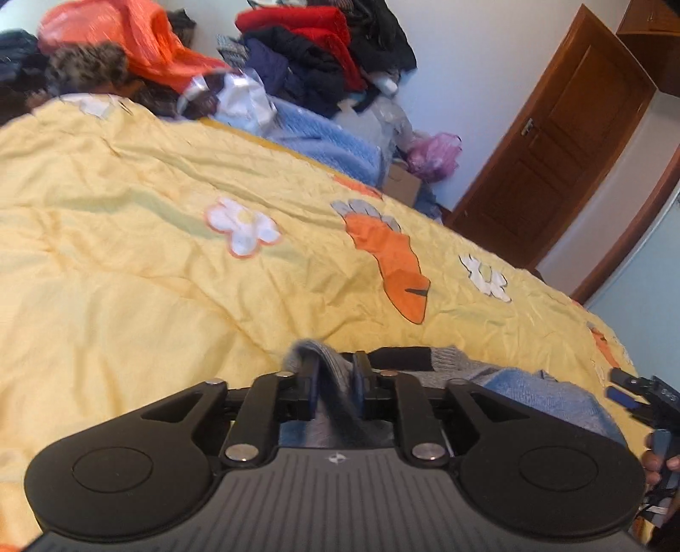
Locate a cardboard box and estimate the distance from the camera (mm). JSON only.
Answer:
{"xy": [402, 182], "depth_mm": 1690}

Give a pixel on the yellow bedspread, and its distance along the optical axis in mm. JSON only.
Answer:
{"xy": [128, 276], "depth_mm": 170}

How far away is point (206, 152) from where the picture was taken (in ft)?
1.06

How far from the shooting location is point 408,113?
1.82 m

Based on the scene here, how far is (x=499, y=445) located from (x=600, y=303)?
1.50 metres

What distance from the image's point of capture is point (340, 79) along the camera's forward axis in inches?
47.07

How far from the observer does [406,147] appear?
5.469ft

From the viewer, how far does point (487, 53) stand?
4.765 feet

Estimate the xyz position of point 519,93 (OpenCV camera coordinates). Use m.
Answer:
(1.214, -1.255, 1.568)

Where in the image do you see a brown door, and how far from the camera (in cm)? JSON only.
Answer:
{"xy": [553, 148], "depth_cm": 170.3}

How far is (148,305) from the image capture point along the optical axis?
0.546ft

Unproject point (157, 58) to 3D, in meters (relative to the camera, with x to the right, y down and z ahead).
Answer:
(-0.328, -0.413, 0.406)

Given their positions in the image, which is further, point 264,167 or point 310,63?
point 310,63

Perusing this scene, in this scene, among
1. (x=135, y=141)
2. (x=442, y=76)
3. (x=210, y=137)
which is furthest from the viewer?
(x=442, y=76)

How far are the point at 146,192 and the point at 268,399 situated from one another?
0.699 feet

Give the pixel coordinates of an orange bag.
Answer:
(135, 38)

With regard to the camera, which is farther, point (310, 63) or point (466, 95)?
point (466, 95)

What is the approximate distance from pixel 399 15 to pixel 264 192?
1.97 m

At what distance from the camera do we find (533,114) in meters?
1.59

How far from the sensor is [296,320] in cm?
21.6

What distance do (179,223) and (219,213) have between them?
3.3 cm
